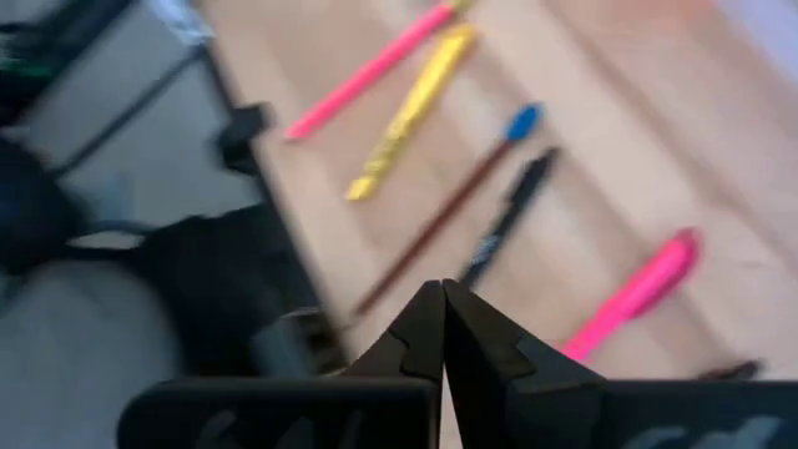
After rotating the image 360 degrees, is the pink pen seen at 666,268 on the right or left of the black pen seen at 539,167?
(A) left
(B) right
(B)
Which side edge of the image, right or left, would the black pen seen at 539,167 reach first if pushed sideways along the shortest route out?
(A) right
(B) left
(A)
